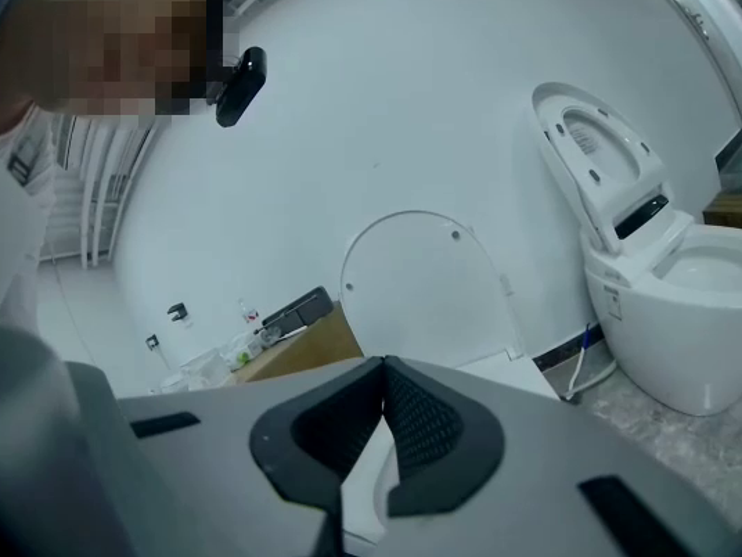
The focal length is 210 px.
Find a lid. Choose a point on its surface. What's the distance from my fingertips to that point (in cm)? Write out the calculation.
Where the fingertips would meet: at (378, 353), depth ≈ 10.7 cm
Lid: at (421, 290), depth ≈ 46.2 cm
Forward = object depth - fingertip depth = 46.2 - 10.7 = 35.5 cm
Right of the fingertips ≈ 7.5 cm
Down from the fingertips ≈ 2.6 cm
Distance = √(forward² + right² + down²) = √(35.5² + 7.5² + 2.6²) = 36.4 cm
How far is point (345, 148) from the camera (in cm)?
76.0
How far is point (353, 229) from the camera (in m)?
0.792
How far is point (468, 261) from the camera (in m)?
0.430
